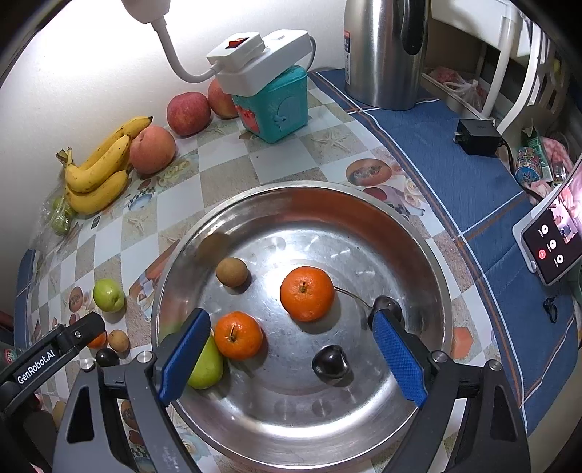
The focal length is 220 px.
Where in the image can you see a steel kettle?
(386,55)

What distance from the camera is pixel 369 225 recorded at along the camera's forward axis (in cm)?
17.7

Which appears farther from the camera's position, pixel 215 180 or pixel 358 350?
pixel 215 180

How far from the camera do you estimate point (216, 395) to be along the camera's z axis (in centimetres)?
15.3

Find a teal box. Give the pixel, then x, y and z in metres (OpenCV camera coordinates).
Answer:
[273,109], at (-0.018, -0.156, 0.212)

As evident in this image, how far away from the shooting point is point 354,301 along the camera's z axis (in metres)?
0.174

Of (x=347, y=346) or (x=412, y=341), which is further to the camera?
(x=347, y=346)

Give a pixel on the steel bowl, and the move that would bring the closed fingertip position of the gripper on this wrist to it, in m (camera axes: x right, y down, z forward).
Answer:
(291,189), offset (0.000, -0.089, 0.058)

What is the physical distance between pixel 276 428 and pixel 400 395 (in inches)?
3.96

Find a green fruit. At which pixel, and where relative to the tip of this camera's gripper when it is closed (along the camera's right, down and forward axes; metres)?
[206, 364], offset (-0.063, 0.047, 0.011)

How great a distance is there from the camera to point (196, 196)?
0.787 feet

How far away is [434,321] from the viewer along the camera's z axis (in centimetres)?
13.3

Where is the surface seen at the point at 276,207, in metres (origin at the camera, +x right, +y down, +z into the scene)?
(-0.012, -0.038, 0.196)

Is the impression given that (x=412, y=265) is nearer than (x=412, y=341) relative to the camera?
No

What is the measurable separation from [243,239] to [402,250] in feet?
0.454

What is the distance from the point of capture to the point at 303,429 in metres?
0.136

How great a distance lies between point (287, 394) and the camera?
0.152 metres

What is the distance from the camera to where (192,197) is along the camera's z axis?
0.788 ft

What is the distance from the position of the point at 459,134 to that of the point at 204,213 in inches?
14.04

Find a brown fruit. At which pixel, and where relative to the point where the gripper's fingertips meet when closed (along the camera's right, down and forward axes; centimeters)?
(232, 271), offset (-4.8, -1.9, 4.7)

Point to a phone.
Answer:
(549, 240)

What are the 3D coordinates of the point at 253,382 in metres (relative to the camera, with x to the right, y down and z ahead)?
(-0.030, 0.108, 0.158)

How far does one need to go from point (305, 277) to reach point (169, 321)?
122mm
